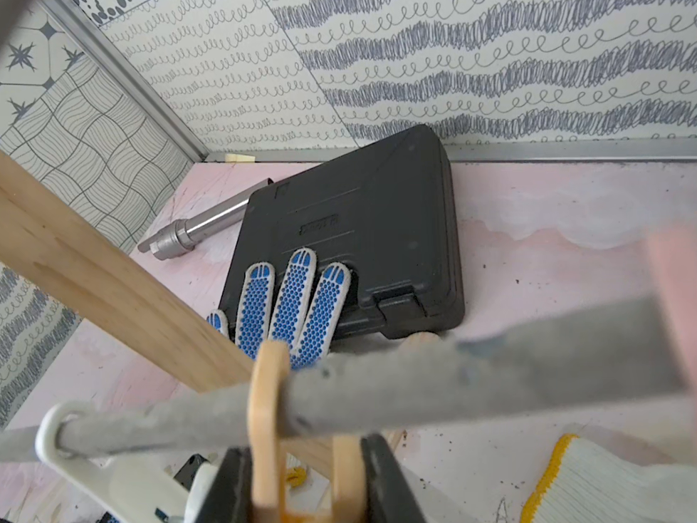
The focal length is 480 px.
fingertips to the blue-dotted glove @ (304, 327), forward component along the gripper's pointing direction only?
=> 257 millimeters
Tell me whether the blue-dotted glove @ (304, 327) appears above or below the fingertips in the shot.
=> above
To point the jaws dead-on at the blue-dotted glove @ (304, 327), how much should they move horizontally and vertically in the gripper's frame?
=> 1 millimeter right / 193 millimeters down
